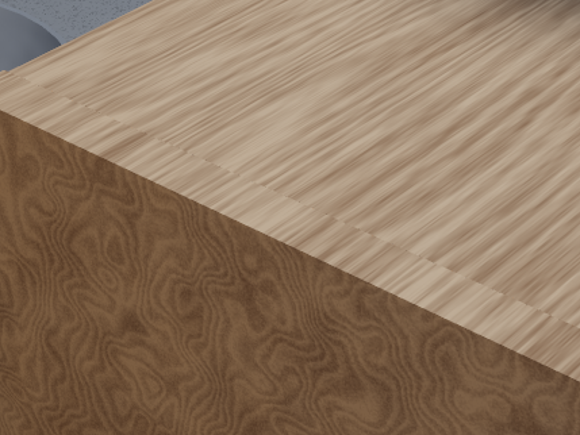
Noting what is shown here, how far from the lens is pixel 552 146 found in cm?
31.5

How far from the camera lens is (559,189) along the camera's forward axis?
30.2 cm

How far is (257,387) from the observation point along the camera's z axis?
12.02 inches

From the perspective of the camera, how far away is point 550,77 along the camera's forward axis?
33.8cm

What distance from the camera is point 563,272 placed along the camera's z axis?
280 mm

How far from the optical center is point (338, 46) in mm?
347
